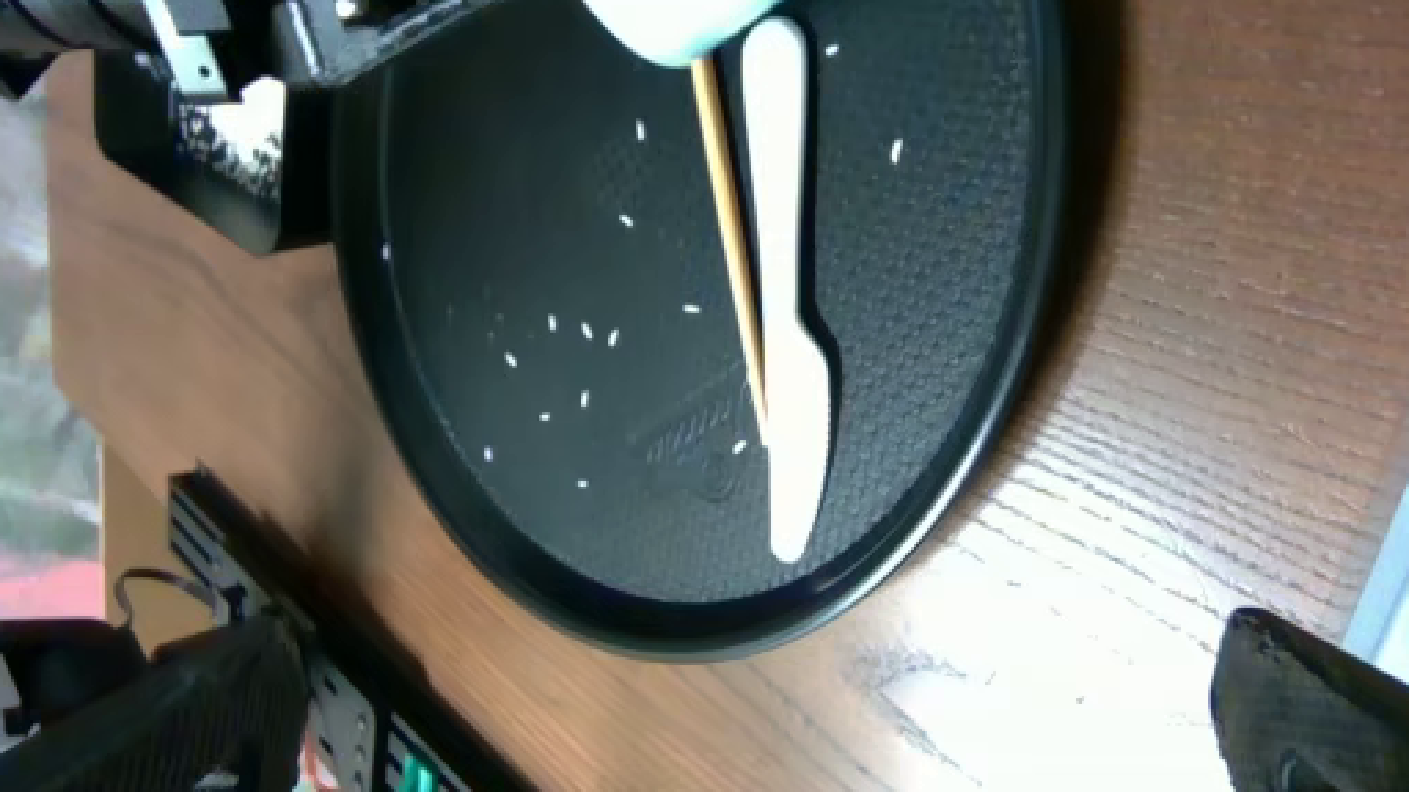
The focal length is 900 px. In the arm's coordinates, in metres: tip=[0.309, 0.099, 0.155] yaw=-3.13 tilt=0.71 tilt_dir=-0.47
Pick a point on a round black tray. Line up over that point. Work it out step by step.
Round black tray: at (526, 232)
Spot straight below the gripper: (1162, 443)
Offset right in the picture ≈ -0.250 m
Offset up in the picture ≈ 0.055 m
Picture right, in the arm's axes = (cos(yaw), sin(yaw)) = (cos(-3.13), sin(-3.13)) = (-1.000, -0.012)
Picture up, in the arm's axes = (-sin(yaw), cos(yaw)) = (0.012, -1.000)
Move = offset right × picture right + offset up × picture up = -0.250 × (-1.000, -0.012) + 0.055 × (0.012, -1.000) = (0.251, -0.052) m
Target = tip + move = (0.309, 0.099) + (0.251, -0.052) = (0.560, 0.047) m
Length of the move = √(0.251² + (-0.052)²) = 0.256 m
Lined up already (within 0.02 m)? 0.256 ≥ 0.02, so no
